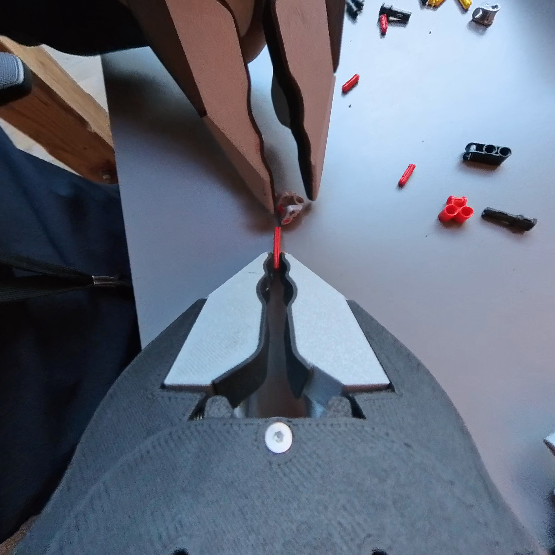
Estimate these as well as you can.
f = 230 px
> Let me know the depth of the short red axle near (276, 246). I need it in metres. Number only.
0.147
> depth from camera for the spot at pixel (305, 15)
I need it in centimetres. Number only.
10.6
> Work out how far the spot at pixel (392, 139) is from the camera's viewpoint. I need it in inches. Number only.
6.4
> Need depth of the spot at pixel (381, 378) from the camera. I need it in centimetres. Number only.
6.6
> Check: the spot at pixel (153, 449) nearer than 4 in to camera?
Yes.
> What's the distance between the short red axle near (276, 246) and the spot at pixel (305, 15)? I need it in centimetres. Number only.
10.8
